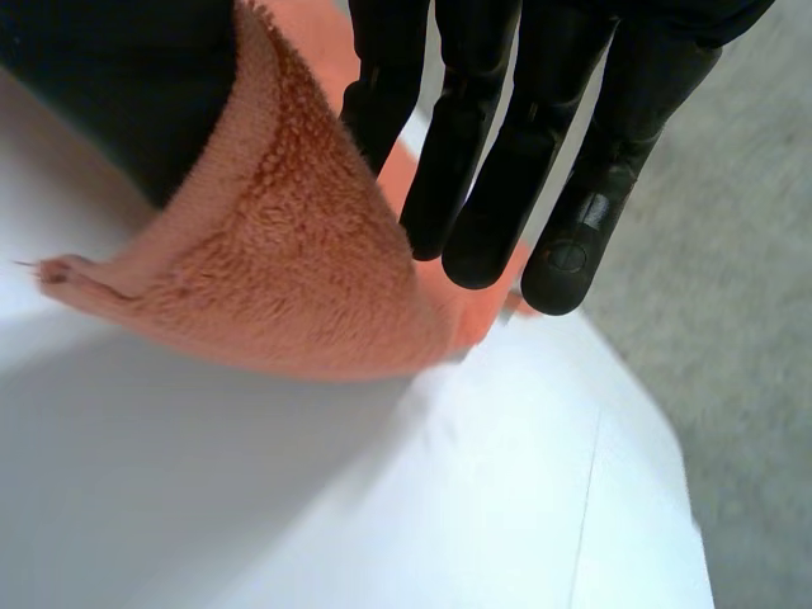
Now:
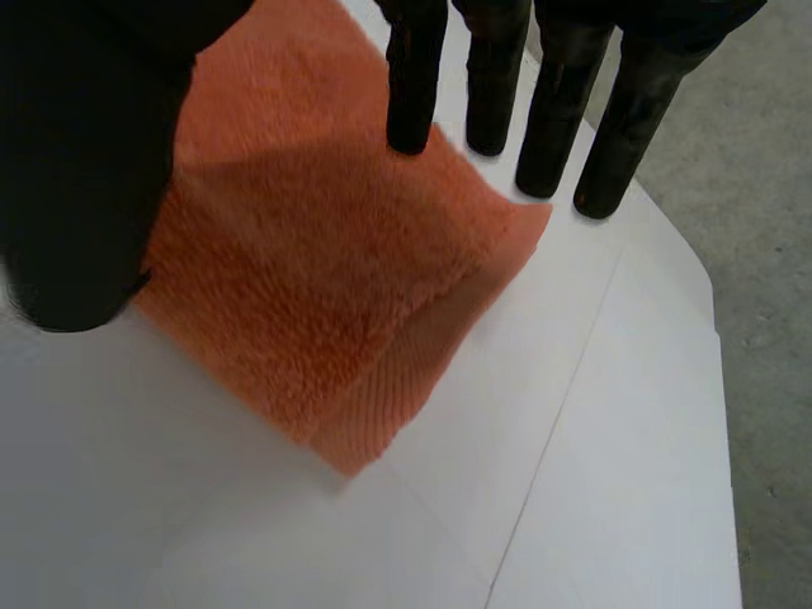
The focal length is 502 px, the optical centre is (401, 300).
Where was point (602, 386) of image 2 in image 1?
out of view
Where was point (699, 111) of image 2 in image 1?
[663, 273]
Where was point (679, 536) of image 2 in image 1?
out of view
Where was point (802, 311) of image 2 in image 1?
[773, 480]
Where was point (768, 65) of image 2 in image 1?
[725, 239]
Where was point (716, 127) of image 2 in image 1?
[679, 290]
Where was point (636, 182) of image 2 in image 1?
[602, 336]
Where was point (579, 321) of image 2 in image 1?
[560, 571]
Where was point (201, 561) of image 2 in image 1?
out of view
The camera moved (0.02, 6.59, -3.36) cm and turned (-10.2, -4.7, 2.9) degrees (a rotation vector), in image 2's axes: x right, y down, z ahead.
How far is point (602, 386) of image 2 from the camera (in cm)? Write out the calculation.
In image 1: out of view, so can't triangulate
Estimated depth ≈ 24.7 cm
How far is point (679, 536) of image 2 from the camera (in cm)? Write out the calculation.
In image 1: out of view, so can't triangulate
Estimated depth ≈ 22.1 cm
